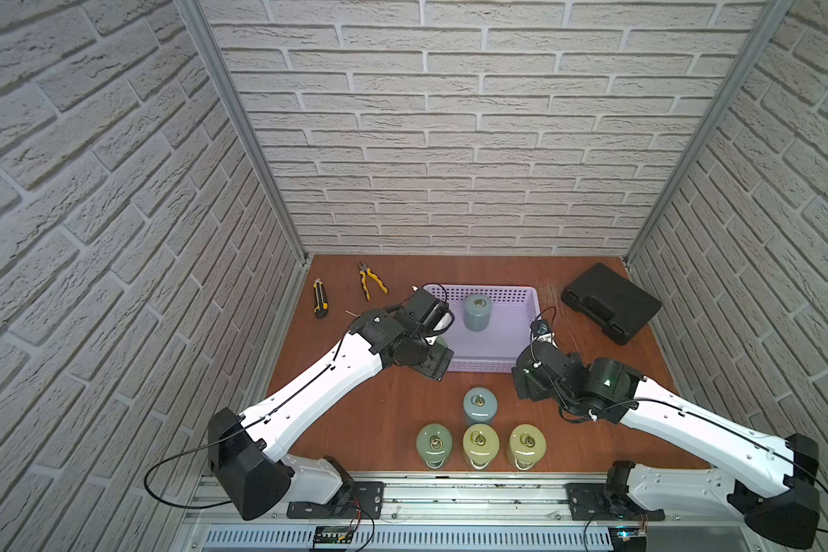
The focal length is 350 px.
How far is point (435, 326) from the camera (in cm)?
61.4
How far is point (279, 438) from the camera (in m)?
0.409
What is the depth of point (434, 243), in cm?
122.9
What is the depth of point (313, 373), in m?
0.464
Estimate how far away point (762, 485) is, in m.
0.414
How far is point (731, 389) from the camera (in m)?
0.825
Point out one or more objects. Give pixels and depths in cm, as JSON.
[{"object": "black plastic tool case", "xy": [616, 307], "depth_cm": 102.3}, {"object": "yellow black utility knife", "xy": [320, 299], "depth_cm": 108.9}]
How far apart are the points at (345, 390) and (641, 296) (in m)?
0.942
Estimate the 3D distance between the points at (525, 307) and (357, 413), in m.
0.573
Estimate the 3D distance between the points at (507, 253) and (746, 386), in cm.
75.4
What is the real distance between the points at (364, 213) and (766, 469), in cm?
108.0
